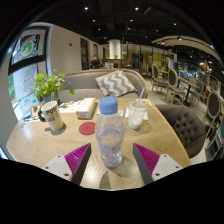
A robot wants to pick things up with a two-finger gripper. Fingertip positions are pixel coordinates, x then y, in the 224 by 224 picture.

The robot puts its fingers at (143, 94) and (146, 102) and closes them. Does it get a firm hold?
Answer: Yes

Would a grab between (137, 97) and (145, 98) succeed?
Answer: Yes

